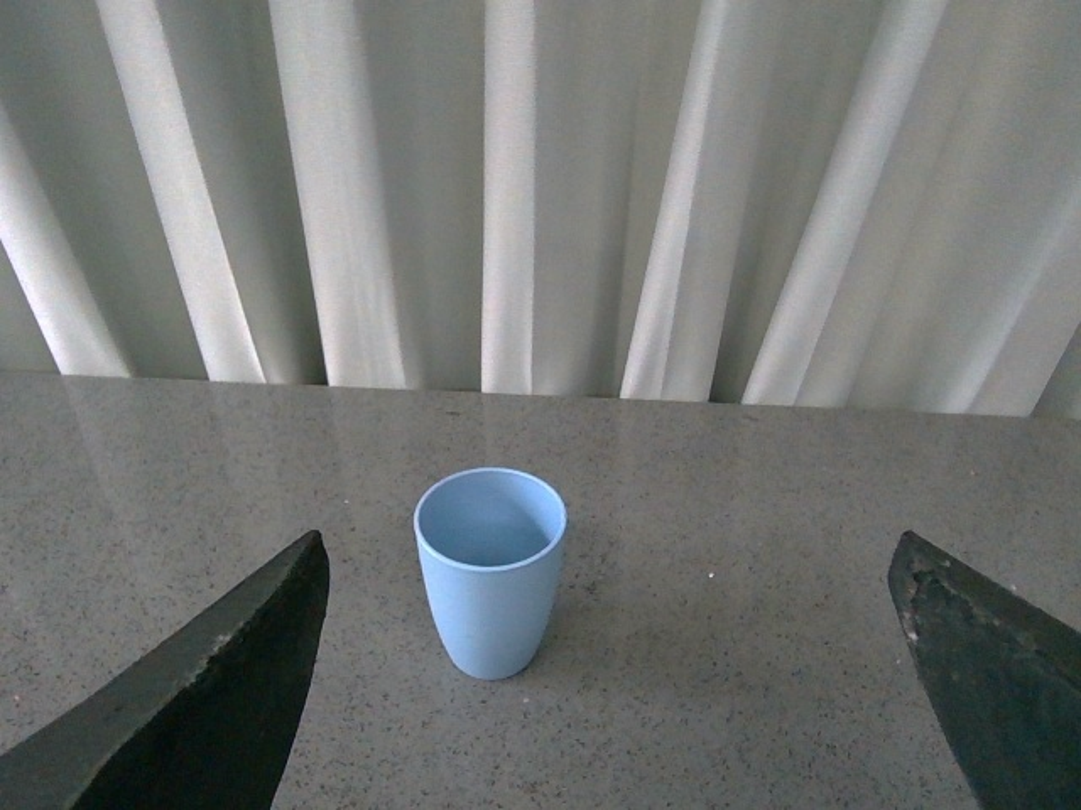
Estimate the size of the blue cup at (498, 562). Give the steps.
True size ~ 11.6 cm
Edge pixels: (480, 468), (519, 672)
Size in pixels = sqrt((519 - 480)**2 + (672 - 468)**2) = 208 px
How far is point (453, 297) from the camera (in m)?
0.63
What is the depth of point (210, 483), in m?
0.52
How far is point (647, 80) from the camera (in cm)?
52.5
